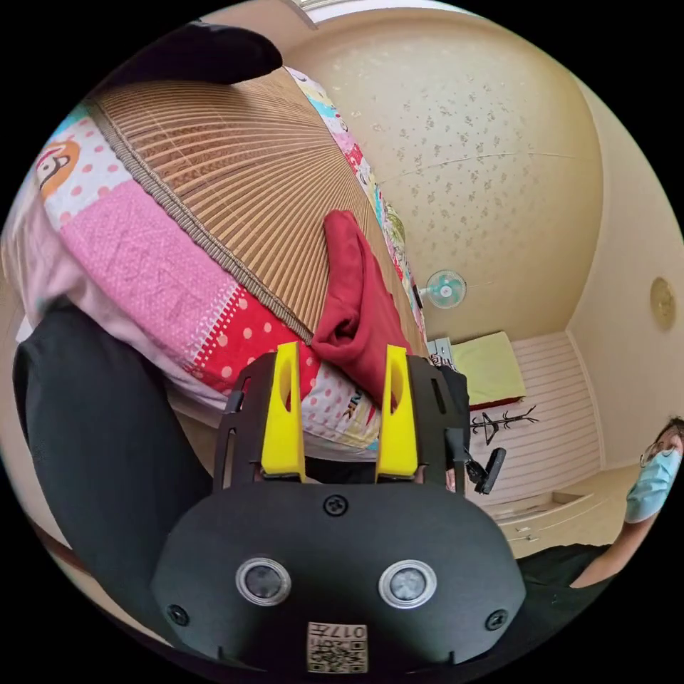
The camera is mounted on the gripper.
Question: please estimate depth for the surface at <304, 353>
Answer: 20.8 cm.

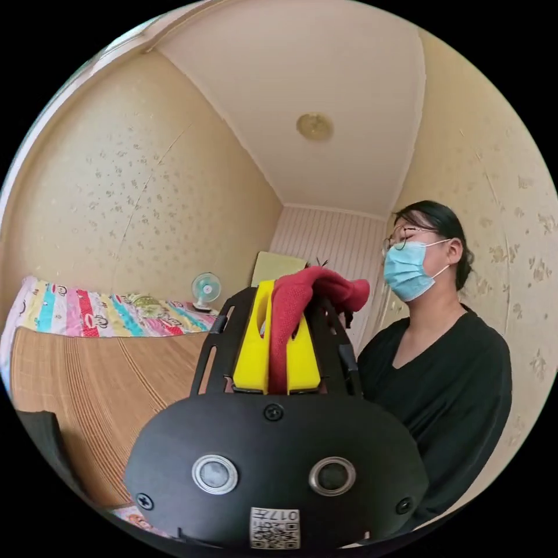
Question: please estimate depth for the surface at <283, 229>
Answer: 327.9 cm.

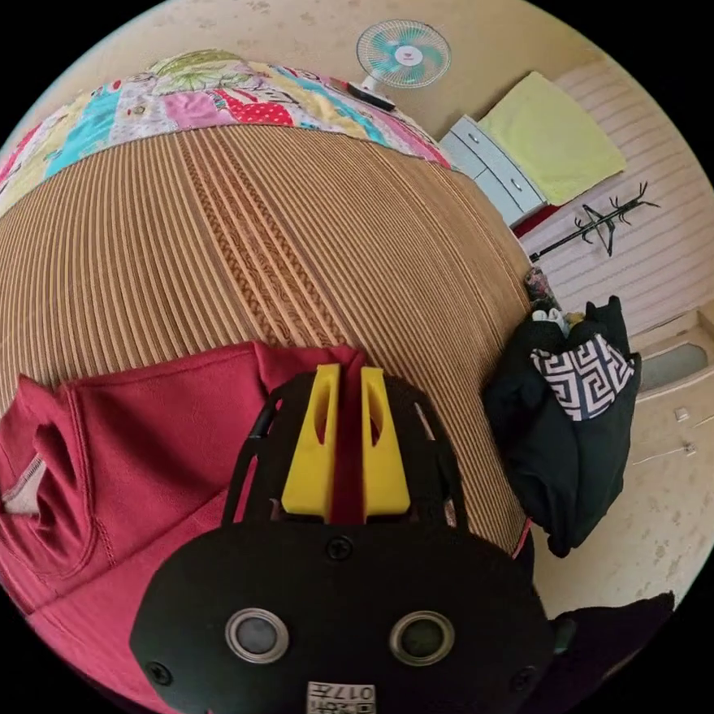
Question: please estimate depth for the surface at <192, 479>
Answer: 10.5 cm.

